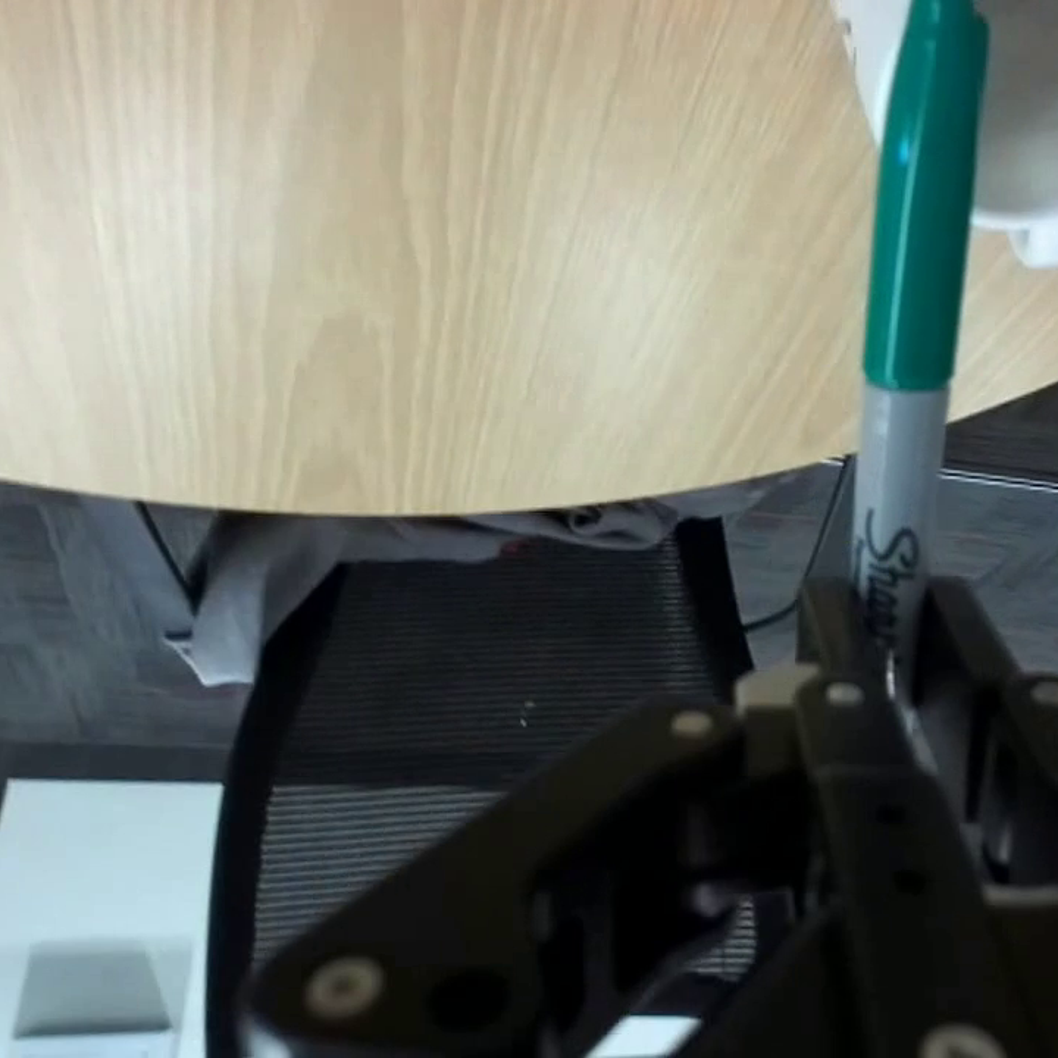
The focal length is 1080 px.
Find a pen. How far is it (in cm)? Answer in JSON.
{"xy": [929, 141], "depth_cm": 14.4}
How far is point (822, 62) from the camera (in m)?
0.343
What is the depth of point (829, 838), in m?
0.095
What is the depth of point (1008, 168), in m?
0.276
